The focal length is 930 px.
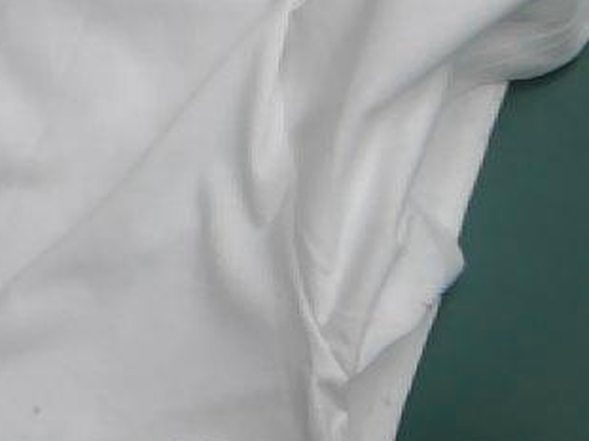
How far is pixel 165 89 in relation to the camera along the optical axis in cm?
35.0

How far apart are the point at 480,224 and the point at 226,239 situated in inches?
3.52

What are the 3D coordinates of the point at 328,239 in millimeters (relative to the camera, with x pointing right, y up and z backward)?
(11, -6, -294)

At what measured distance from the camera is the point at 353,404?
0.316 meters

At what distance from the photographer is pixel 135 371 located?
1.070 ft

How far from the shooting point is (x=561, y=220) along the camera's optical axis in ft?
1.070

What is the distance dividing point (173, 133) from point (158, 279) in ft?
0.170

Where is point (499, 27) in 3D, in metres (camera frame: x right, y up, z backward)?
(0.069, 0.065, -0.316)

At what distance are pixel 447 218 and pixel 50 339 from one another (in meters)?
0.147

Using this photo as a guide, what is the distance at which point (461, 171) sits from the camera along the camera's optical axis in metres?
0.333

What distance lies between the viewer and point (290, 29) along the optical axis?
32.8cm

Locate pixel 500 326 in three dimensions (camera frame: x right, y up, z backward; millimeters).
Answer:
(71, -37, -320)

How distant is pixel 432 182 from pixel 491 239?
0.095ft

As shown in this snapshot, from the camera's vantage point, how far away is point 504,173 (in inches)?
13.08

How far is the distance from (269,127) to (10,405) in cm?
13.2

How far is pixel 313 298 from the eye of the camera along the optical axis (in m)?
0.293

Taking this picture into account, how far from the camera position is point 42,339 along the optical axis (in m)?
0.333

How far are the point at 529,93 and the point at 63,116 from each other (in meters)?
0.171
